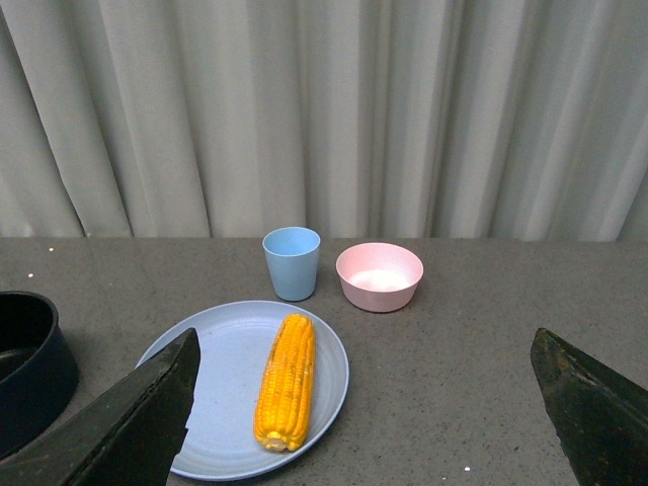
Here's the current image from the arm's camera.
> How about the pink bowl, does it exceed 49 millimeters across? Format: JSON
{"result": true}
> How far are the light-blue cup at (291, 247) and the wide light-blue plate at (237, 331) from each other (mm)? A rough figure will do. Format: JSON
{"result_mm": 144}
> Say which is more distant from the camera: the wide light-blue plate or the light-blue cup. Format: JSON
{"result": "light-blue cup"}
